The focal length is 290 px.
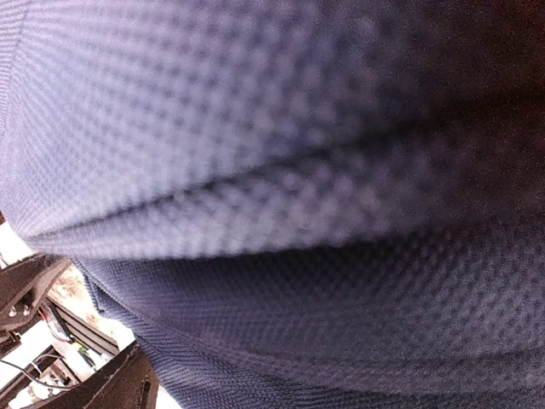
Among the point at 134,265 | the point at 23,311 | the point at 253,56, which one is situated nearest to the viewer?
the point at 253,56

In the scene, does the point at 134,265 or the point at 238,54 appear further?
the point at 134,265

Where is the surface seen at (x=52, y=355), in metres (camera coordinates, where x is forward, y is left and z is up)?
(0.525, 0.528, -0.374)

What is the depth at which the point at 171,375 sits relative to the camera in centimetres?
7.2

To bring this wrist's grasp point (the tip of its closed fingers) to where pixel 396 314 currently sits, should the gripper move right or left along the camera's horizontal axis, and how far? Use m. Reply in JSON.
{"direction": "right", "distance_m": 0.021}

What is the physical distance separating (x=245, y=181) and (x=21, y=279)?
5.61 inches

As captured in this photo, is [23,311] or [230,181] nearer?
[230,181]

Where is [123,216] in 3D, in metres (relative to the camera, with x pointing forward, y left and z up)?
(0.053, 0.028, -0.002)

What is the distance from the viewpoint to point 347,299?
47 millimetres

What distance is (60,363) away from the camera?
0.58 meters

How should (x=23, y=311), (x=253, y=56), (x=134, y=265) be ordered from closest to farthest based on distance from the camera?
1. (x=253, y=56)
2. (x=134, y=265)
3. (x=23, y=311)

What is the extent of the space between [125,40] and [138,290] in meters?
0.05

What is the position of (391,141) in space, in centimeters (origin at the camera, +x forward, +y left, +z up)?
(3.7, -1.8, 0.9)

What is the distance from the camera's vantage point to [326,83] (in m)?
0.04

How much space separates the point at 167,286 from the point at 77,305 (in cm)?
28.7

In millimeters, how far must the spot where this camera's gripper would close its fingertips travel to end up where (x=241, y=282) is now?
55

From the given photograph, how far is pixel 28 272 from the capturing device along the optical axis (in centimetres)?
11.2

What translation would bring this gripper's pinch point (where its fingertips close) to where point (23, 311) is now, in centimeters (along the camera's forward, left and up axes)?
(3.4, 14.8, -1.3)

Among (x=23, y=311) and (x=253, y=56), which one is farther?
(x=23, y=311)

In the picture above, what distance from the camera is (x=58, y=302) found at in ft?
1.00

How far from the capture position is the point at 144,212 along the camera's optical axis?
5.0 centimetres

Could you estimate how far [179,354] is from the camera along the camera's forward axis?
6.9cm

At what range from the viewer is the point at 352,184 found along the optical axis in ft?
0.13

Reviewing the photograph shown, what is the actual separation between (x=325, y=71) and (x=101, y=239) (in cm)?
5.6

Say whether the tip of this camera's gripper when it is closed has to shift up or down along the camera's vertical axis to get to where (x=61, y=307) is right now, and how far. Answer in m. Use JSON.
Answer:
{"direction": "down", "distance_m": 0.082}
